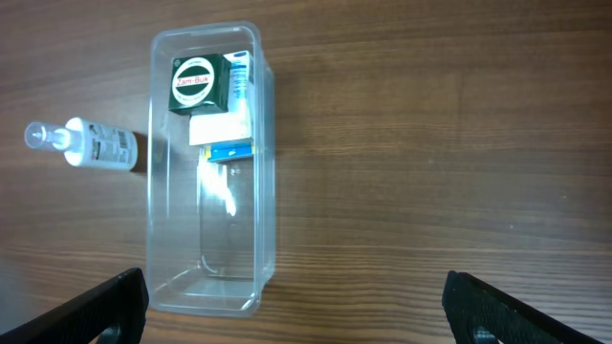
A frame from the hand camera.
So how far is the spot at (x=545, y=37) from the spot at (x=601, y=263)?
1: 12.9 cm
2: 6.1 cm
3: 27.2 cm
3
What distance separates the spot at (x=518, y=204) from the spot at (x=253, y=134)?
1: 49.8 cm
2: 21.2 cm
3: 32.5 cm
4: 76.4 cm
3
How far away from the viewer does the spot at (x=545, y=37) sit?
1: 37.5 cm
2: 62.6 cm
1
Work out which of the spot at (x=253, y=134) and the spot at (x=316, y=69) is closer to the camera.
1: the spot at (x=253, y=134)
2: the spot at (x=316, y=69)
1
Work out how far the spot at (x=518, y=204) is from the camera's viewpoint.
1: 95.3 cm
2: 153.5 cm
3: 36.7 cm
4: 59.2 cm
3
